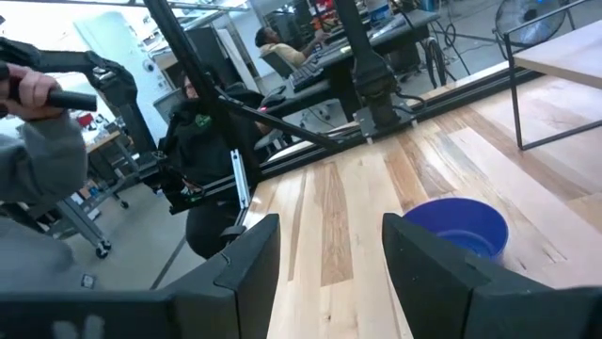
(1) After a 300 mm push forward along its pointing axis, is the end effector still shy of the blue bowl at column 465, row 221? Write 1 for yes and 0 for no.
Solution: 0
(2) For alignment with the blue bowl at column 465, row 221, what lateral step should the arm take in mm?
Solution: Right by 184 mm
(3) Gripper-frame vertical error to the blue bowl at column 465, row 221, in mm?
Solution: Down by 128 mm
